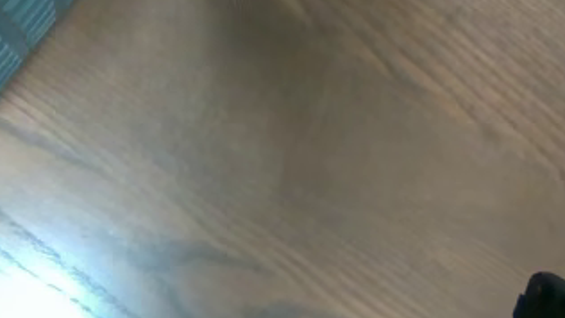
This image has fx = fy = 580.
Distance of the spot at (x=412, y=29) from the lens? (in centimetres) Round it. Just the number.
48
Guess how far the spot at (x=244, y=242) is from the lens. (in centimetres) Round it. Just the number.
45
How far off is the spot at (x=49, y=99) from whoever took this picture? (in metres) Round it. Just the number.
0.42
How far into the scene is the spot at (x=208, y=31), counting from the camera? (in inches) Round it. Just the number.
17
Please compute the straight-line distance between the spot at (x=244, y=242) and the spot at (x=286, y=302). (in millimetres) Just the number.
56
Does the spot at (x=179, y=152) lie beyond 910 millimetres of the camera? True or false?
False
